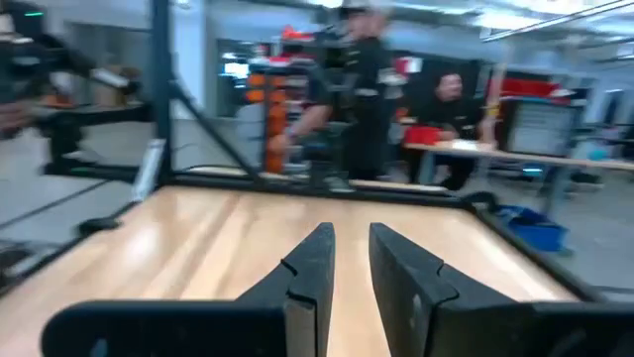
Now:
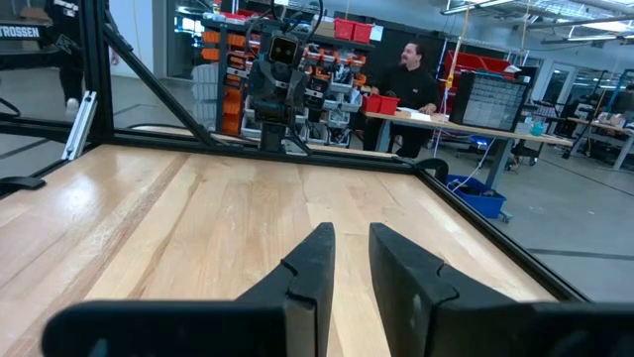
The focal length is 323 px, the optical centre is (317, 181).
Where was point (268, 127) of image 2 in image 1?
[316, 166]
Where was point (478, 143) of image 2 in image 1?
[531, 170]
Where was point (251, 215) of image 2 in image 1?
hidden
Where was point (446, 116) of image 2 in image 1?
[494, 144]
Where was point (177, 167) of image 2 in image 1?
[231, 206]
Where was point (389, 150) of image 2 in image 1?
[435, 182]
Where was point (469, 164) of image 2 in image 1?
[523, 193]
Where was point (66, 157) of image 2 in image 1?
[137, 199]
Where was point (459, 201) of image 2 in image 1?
[513, 237]
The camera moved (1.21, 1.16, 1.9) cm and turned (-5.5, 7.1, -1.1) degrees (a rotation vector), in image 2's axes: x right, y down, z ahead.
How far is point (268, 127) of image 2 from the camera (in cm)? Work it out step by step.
Match in image 1: (316, 166)
Lens distortion: small
Without the rotation = (316, 166) rotated by (5.5, -7.1, 1.1) degrees = (276, 134)
Parallax in x = 276 - 268 = 8 px, too small to triangulate
Depth ≈ 71.8 cm
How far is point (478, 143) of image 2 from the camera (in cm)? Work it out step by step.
Match in image 1: (531, 170)
Lens distortion: small
Without the rotation = (531, 170) rotated by (5.5, -7.1, 1.1) degrees = (479, 144)
Parallax in x = 479 - 478 = 1 px, too small to triangulate
Depth ≈ 403.1 cm
